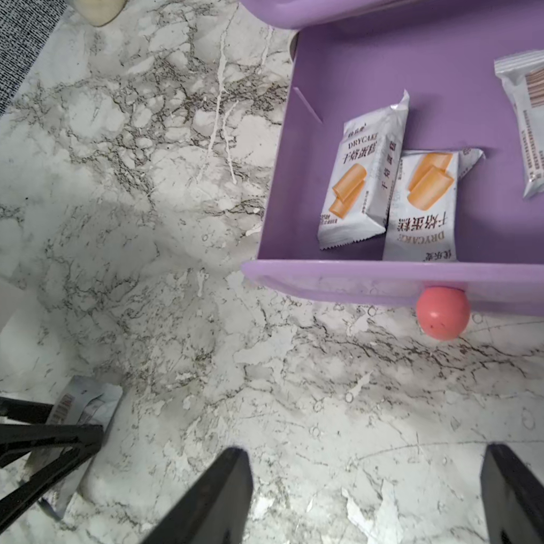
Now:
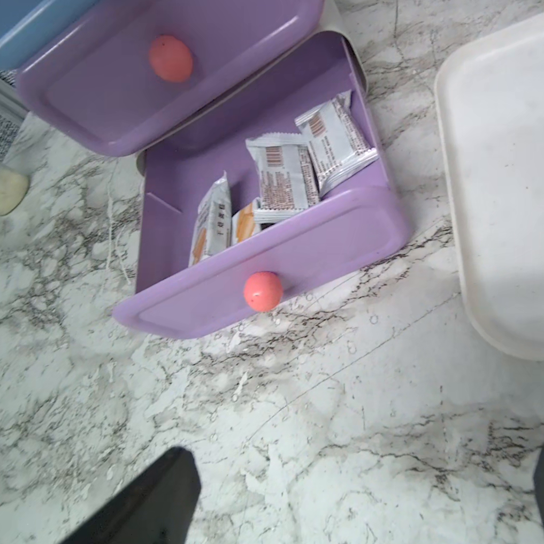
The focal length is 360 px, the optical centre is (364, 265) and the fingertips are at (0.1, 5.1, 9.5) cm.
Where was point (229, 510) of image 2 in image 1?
[320, 527]
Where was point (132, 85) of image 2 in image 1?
out of view
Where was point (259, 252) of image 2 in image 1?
[458, 281]
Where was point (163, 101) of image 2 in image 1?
out of view
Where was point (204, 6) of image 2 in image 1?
out of view
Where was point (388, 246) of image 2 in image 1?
out of view
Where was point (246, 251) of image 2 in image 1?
[441, 274]
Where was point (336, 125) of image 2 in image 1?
out of view
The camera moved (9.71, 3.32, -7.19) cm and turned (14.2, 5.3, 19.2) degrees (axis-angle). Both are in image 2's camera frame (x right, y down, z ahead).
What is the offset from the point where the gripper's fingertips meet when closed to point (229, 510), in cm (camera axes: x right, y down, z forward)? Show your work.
In image 1: (320, 527)
Lens distortion: small
Without the rotation = (320, 527) rotated by (-14.2, -5.3, -19.2) degrees = (401, 705)
Parallax in y = 705 - 510 = 195 px
Pixels from centre = 705 - 265 = 440 px
Depth = (focal length * move down - pixels from centre * move ahead) / parallax = (360 * 3.32 - 440 * (-7.19)) / 195 = (1195.2 - (-3163.6)) / 195 = 4358.8 / 195 = 22.4 cm
Right of the camera ≈ -8.4 cm
Down from the camera ≈ 14.2 cm
From the fingertips = (right, down, depth) - fingertips = (-8.4, 14.2, 22.4) - (0.1, 5.1, 9.5) = (-8.5, 9.1, 12.9) cm
Would the fingertips close on that exact spot? no
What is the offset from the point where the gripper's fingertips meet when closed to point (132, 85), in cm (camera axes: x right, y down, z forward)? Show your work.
In image 1: out of view, so can't triangulate
Depth ≈ 23.4 cm
Right of the camera ≈ -15.1 cm
Down from the camera ≈ -10.9 cm
From the fingertips = (right, down, depth) - fingertips = (-15.1, -10.9, 23.4) - (0.1, 5.1, 9.5) = (-15.2, -16.0, 13.9) cm
Would the fingertips close on that exact spot? no
